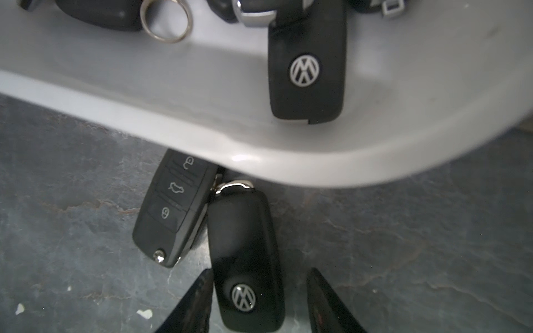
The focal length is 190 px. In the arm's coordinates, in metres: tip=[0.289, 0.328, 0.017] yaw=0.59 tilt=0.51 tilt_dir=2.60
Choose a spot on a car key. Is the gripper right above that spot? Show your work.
Car key: pixel (245, 259)
Where the gripper would land: (262, 272)
Gap right in the picture ≈ -0.007 m
Gap up in the picture ≈ 0.009 m
Picture right, in the arm's axes = (cos(yaw), sin(yaw)) = (cos(0.59), sin(0.59)) = (0.831, 0.556)
Picture up, in the arm's axes = (-sin(yaw), cos(yaw)) = (-0.556, 0.831)
Move = gap right × picture right + gap up × picture up = -0.007 × (0.831, 0.556) + 0.009 × (-0.556, 0.831) = (-0.011, 0.004) m
Target = tip + move = (0.289, 0.328) + (-0.011, 0.004) = (0.278, 0.332) m
Distance to move = √((-0.011)² + 0.004²) = 0.012 m
Lined up (within 0.02 m)? 0.012 < 0.02, so yes
